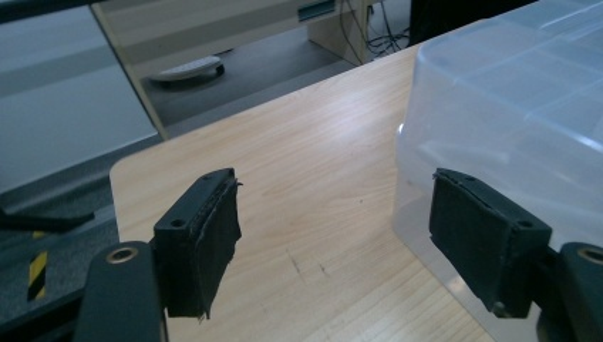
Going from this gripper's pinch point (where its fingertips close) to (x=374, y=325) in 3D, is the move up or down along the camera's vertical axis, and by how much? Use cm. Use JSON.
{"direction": "down", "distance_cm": 12.0}

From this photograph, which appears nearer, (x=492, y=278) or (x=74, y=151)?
(x=492, y=278)

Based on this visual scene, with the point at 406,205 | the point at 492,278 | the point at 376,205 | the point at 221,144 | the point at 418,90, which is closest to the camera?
the point at 492,278

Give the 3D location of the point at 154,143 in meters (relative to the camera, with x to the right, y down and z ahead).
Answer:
(-0.666, -0.120, 1.396)

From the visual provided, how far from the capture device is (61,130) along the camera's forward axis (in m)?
1.18

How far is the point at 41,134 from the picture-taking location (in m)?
1.15

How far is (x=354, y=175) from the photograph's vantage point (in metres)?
0.37

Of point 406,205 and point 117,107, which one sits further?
point 117,107

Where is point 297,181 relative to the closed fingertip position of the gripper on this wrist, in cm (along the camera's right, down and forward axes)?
(-1.4, 0.8, 26.2)

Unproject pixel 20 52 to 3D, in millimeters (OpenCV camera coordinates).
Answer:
(-908, -381, 992)

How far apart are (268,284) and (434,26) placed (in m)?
1.37

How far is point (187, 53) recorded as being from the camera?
4.200 ft

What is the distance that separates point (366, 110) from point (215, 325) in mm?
347

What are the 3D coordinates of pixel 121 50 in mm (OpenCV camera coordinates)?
(-676, -449, 1152)

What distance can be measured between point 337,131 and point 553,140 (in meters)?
0.30

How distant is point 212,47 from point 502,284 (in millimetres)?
1429

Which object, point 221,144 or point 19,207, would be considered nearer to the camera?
point 221,144

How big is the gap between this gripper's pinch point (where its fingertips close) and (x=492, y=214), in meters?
0.05

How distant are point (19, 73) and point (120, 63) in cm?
30.1

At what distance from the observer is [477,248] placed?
0.08m

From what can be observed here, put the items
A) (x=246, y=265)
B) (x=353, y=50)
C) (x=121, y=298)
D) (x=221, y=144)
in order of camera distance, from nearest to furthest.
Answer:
(x=121, y=298)
(x=246, y=265)
(x=221, y=144)
(x=353, y=50)

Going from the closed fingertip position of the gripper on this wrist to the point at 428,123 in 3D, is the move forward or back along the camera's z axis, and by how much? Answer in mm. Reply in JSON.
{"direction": "forward", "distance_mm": 94}

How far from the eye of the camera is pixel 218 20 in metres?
1.27

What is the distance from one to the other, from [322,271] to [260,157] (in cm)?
18.1

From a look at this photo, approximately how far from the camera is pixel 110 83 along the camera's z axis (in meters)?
1.17

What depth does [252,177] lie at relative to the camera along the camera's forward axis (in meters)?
0.39

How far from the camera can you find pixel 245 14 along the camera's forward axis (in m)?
1.31
